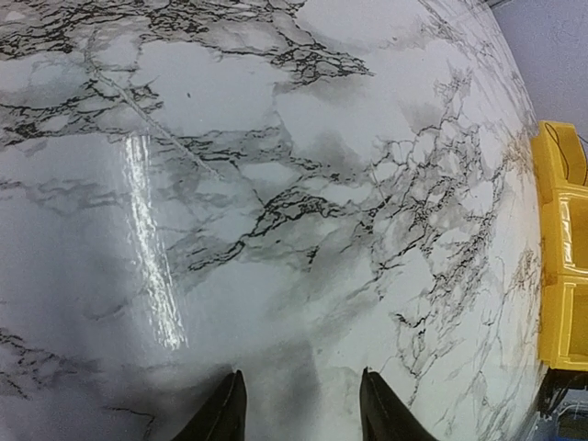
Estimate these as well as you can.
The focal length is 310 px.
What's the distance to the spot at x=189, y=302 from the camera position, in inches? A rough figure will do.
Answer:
4 in
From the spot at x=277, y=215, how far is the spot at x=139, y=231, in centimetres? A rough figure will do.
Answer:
5 cm
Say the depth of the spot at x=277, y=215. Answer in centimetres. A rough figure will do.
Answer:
11 cm
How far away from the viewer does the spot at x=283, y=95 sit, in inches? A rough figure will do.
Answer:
5 in
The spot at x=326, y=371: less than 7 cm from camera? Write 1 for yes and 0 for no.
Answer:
0
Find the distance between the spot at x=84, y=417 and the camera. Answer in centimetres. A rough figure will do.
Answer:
7 cm
